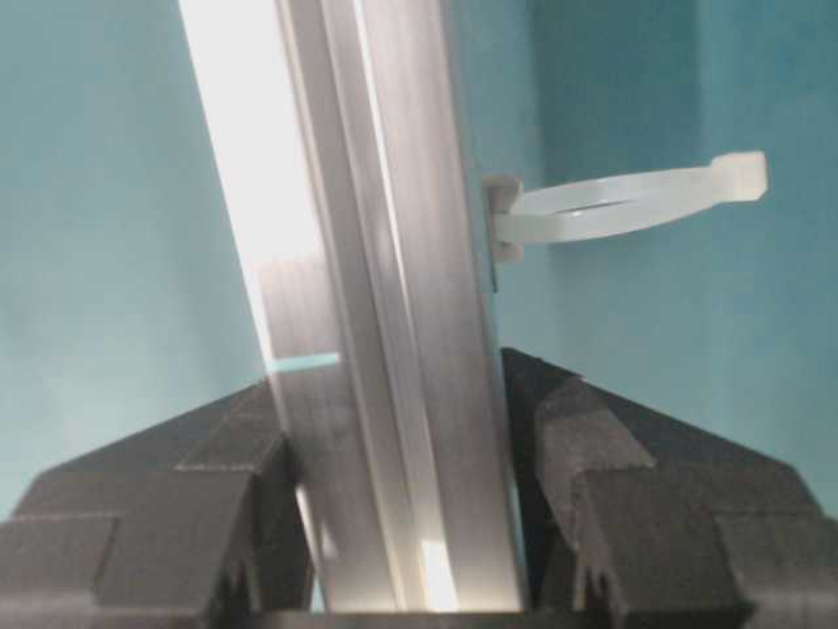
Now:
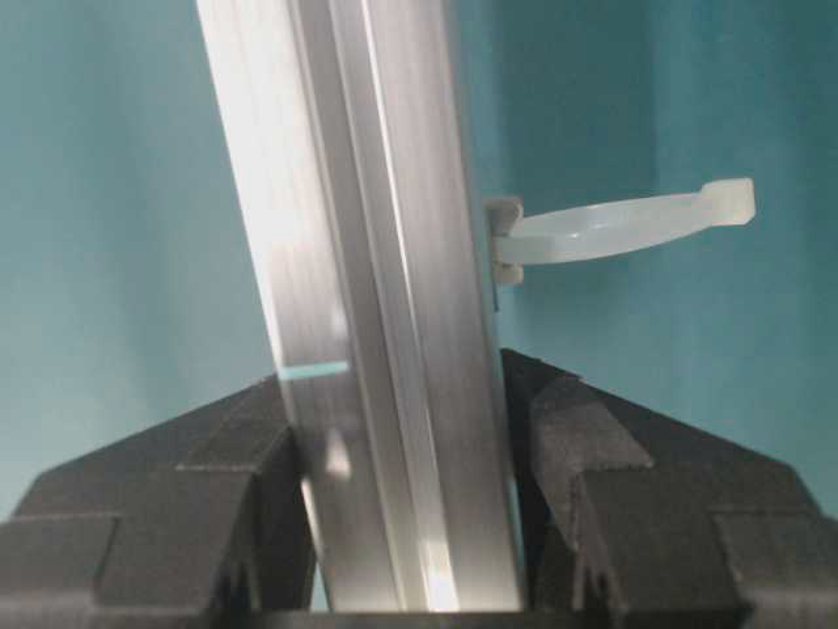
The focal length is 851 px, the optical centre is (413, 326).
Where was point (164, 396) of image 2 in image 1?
[225, 328]
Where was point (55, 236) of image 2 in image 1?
[128, 175]
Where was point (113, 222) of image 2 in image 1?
[181, 163]
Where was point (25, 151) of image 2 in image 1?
[102, 94]
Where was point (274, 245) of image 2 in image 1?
moved
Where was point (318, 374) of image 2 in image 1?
moved
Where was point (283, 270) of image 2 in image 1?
moved
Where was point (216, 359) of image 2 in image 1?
hidden
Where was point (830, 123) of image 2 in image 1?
out of view
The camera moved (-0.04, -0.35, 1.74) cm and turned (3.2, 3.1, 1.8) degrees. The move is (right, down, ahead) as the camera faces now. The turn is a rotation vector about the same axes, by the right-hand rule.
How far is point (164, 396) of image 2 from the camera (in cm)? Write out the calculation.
Same point in image 1: (225, 328)
Lens distortion: small
Without the rotation = (225, 328) rotated by (-3.2, -3.1, -1.8) degrees = (177, 383)
Shift in x = 177 - 164 = 13 px
Pixels from centre = 177 - 413 = -236 px
Depth = (focal length × move right - pixels from centre × move ahead) / shift = (851 × (-0.04) - (-236) × 1.74) / 13 = (-34.04 - (-410.64)) / 13 = 376.6 / 13 = 29.0 cm
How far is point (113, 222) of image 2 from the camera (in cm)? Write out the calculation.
Same point in image 1: (181, 163)
Lens distortion: small
Without the rotation = (181, 163) rotated by (-3.2, -3.1, -1.8) degrees = (129, 218)
Shift in x = 129 - 113 = 16 px
Pixels from centre = 129 - 413 = -284 px
Depth = (focal length × move right - pixels from centre × move ahead) / shift = (851 × (-0.04) - (-284) × 1.74) / 16 = (-34.04 - (-494.16)) / 16 = 460.12 / 16 = 28.8 cm
